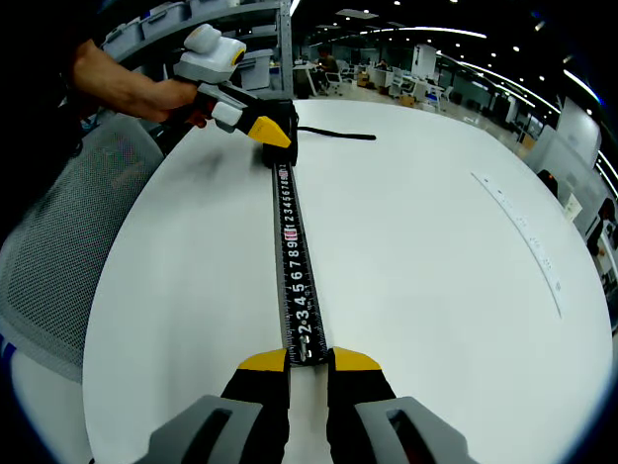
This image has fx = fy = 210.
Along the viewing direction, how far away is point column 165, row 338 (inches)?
roughly 4.7 in
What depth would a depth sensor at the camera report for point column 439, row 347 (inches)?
roughly 4.6 in
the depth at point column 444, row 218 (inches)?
roughly 8.1 in
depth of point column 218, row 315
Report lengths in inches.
roughly 5.4 in
